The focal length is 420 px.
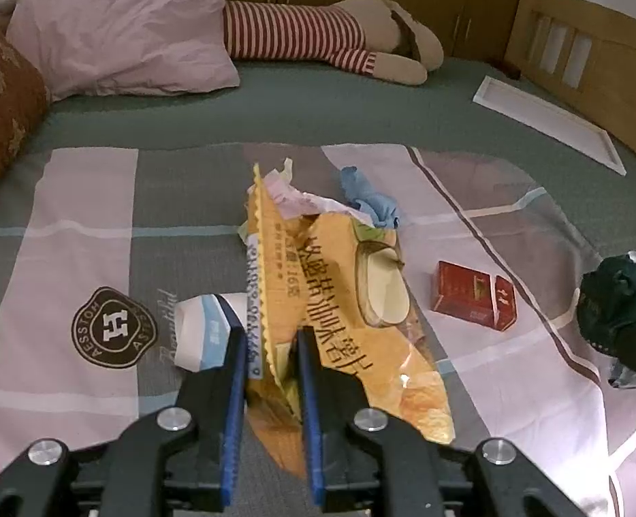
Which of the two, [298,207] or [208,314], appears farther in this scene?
[298,207]

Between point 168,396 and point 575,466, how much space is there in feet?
1.18

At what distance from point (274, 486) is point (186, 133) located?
524 mm

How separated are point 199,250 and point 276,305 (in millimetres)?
317

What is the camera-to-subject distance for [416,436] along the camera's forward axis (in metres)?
0.07

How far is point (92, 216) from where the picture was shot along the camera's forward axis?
417 millimetres

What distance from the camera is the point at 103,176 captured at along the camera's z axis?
47.7 centimetres

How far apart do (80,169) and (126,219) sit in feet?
0.44

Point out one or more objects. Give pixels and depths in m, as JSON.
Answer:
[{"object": "yellow snack bag", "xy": [340, 301], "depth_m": 0.150}, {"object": "white-and-blue packet", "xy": [203, 328], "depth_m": 0.297}]

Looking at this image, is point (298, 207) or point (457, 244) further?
point (457, 244)

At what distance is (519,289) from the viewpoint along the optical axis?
468 mm

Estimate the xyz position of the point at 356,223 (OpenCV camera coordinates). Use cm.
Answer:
(1.4, -1.3, 15.6)

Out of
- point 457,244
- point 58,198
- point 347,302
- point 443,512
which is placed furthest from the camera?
point 457,244

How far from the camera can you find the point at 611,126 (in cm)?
118.4

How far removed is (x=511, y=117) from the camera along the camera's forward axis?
1.00 m

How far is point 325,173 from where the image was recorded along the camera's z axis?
580 mm

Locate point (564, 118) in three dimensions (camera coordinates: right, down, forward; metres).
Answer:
(0.825, -0.439, 1.154)

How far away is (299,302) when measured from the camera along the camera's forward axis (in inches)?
5.12
